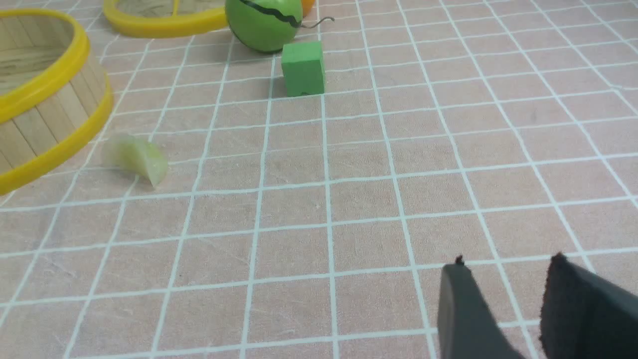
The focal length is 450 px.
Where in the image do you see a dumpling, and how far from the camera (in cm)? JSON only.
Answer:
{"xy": [137, 157], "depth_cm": 34.0}

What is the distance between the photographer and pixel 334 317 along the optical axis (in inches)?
9.71

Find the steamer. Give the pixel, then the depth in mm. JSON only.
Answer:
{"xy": [45, 99], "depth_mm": 345}

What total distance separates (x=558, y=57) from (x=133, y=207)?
1.266 feet

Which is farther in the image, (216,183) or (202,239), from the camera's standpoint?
(216,183)

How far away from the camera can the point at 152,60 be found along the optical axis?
19.24 inches

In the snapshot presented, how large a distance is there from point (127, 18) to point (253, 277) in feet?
1.364

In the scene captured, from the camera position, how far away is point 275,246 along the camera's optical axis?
28.7cm

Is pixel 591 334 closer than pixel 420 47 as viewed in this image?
Yes

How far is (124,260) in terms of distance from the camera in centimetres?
28.9

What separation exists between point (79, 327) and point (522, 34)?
0.452m

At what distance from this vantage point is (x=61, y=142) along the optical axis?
0.366m

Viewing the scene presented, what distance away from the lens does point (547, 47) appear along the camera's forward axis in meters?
0.430

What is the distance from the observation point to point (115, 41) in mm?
532

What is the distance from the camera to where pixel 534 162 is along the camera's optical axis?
0.320 m

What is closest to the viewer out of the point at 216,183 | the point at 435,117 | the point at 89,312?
the point at 89,312

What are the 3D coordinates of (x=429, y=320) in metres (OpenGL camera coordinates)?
(0.054, -0.070, -0.240)

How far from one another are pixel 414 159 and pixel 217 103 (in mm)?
193

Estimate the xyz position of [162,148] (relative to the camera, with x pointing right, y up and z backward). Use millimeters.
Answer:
(-137, 32, -373)
